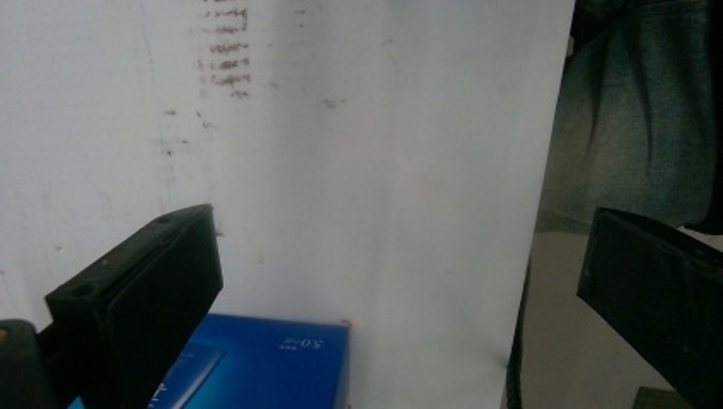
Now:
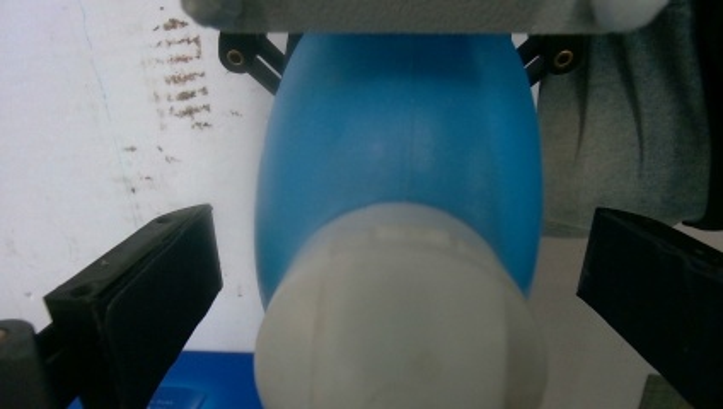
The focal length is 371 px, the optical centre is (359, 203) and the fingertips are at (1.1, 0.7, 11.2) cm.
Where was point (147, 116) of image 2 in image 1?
[189, 82]
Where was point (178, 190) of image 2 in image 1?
[212, 155]
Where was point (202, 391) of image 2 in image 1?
[221, 348]
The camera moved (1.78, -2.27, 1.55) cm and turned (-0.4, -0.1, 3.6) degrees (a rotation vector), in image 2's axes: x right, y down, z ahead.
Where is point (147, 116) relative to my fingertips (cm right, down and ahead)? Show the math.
Match in image 1: (189, 82)
Lens distortion: small
Without the rotation = (189, 82) rotated by (0.4, 0.1, -3.6) degrees = (182, 90)
Shift in x = 182 - 147 = 35 px
Pixels from centre = 182 - 359 = -177 px
Depth = (focal length * move right - pixels from centre * move ahead) / shift = (371 * 1.78 - (-177) * 1.55) / 35 = (660.38 - (-274.35)) / 35 = 934.73 / 35 = 26.7 cm
Right of the camera ~ -15.5 cm
Down from the camera ~ -6.4 cm
From the fingertips = (right, down, depth) - fingertips = (-15.5, -6.4, 26.7) - (1.1, 0.7, 11.2) = (-16.6, -7.1, 15.5) cm
Is that point where the fingertips would close? no
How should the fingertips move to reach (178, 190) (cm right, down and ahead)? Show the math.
Match in image 1: (212, 155)
Lens distortion: small
Without the rotation = (212, 155) rotated by (0.4, 0.1, -3.6) degrees = (210, 162)
Shift in x = 210 - 178 = 32 px
Pixels from centre = 210 - 359 = -149 px
Depth = (focal length * move right - pixels from centre * move ahead) / shift = (371 * 1.78 - (-149) * 1.55) / 32 = (660.38 - (-230.95)) / 32 = 891.33 / 32 = 27.9 cm
Right of the camera ~ -13.7 cm
Down from the camera ~ -1.1 cm
From the fingertips = (right, down, depth) - fingertips = (-13.7, -1.1, 27.9) - (1.1, 0.7, 11.2) = (-14.8, -1.8, 16.7) cm
Is that point where the fingertips would close? no
